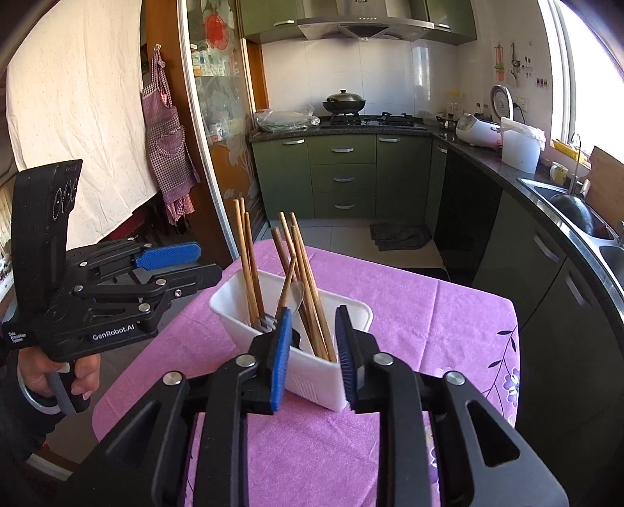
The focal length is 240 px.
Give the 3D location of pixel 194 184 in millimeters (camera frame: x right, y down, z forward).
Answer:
(-669, -424, 1235)

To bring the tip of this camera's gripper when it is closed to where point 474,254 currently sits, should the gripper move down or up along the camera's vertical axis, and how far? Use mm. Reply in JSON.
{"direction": "up", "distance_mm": 49}

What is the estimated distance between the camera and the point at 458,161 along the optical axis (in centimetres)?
100.5

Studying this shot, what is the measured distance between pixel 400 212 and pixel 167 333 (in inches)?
69.16

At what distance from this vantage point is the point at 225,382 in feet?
0.221

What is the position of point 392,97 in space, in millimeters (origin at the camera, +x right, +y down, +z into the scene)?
(699, -1361, 1634)

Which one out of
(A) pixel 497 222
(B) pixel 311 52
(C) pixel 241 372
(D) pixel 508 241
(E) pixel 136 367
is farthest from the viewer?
(B) pixel 311 52

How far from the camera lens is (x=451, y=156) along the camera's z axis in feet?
3.570

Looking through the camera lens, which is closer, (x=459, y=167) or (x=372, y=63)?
(x=459, y=167)

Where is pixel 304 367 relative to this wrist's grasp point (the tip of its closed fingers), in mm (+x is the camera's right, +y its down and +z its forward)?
(-6, 53, 52)

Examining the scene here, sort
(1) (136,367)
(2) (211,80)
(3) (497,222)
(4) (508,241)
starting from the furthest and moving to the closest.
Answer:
(2) (211,80), (3) (497,222), (4) (508,241), (1) (136,367)

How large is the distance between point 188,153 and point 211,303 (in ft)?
4.044

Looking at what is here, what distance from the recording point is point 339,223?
195.4 cm

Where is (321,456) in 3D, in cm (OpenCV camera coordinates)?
(1.4, 23.3, 21.0)

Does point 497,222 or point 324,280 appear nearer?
point 324,280

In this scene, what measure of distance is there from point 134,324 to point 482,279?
1.136 meters

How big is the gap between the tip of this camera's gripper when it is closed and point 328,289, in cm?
30.2

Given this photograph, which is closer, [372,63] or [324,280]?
[324,280]

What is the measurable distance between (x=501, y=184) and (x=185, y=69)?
1.447 metres

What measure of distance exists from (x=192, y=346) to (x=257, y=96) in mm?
1956

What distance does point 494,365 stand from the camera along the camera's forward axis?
0.836 feet

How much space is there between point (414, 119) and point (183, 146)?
1.695m

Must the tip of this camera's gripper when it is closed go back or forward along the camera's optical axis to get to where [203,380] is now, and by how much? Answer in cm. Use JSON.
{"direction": "back", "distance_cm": 5.9}

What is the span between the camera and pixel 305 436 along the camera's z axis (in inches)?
9.18

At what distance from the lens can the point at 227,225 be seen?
1.339m

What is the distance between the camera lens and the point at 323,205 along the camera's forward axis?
1825 mm

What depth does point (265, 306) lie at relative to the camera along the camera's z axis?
0.809 ft
